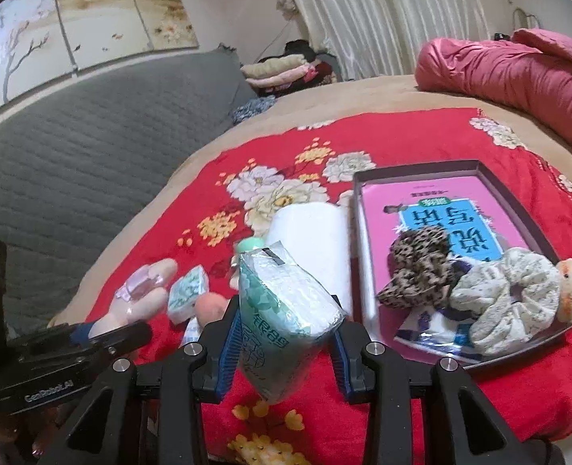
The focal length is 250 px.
Q1. In terms of depth, which comes first from the camera: point <110, 73> or point <195, 116>?
A1. Point <110, 73> is the nearer one.

Q2. Find the depth of point <171, 375>.
A2. Depth: 2.4 inches.

Q3. Estimate the camera's range to point <343, 243>.
A3. Point <343, 243> sits about 9.0 inches away.

Q4. Where along the depth axis is point <494, 264>, counting from the camera?
A4. I'd say 6.2 inches.

